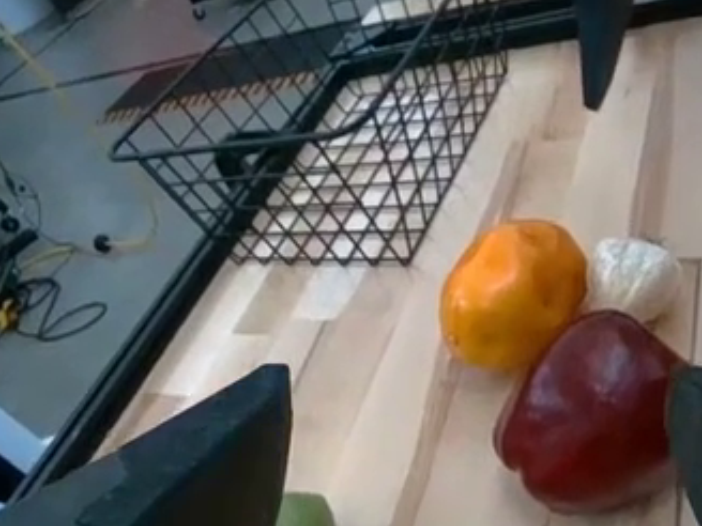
Question: If every pixel's x were replaced by width minus x, which side would the garlic bulb land on, right or left?
Answer: left

Question: Would turning the camera left swing it toward or away from the garlic bulb?
Answer: away from

